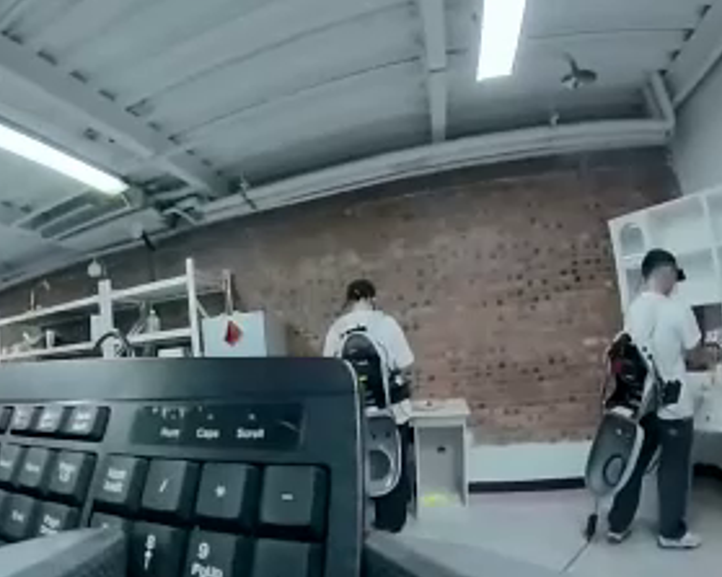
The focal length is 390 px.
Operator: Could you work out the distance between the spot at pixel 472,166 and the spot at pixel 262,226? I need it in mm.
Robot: That's roughly 1877 mm.
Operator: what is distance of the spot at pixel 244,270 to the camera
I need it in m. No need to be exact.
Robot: That's 3.52 m.
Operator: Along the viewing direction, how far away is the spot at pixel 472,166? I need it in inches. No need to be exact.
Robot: Maybe 131 in.
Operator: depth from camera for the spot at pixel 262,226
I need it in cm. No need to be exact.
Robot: I'd say 355 cm.
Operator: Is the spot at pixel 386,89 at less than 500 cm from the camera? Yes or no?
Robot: Yes.
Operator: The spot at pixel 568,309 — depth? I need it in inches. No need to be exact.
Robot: The spot at pixel 568,309 sits about 121 in away.
